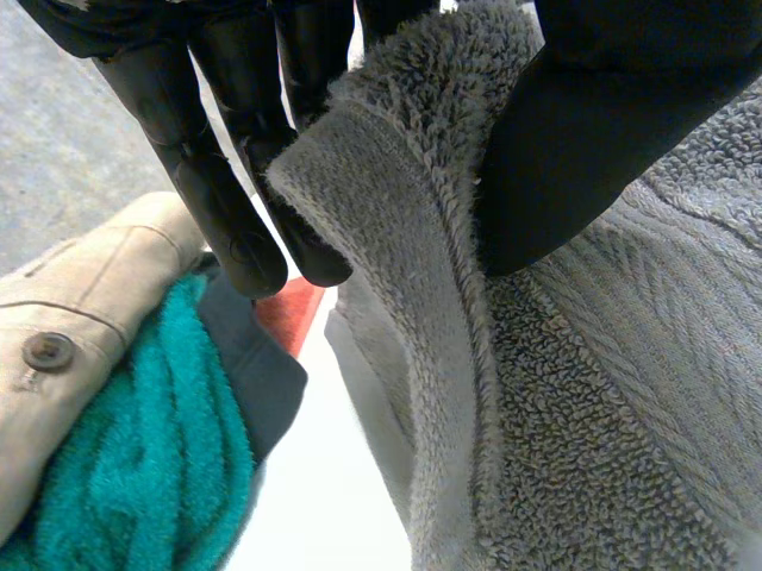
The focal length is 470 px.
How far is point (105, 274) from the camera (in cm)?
20.7
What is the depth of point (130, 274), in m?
0.216
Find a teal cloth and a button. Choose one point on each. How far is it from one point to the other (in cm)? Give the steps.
Teal cloth: pixel (147, 482), depth ~ 17.3 cm
Button: pixel (49, 351), depth ~ 16.9 cm
Gap in the image plane ~ 6.0 cm
Depth gap = 17.3 - 16.9 = 0.4 cm
Total distance = sqrt(gap in the image plane**2 + depth gap**2) = sqrt(6.0**2 + 0.4**2) = 6.0 cm
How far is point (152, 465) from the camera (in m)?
0.177
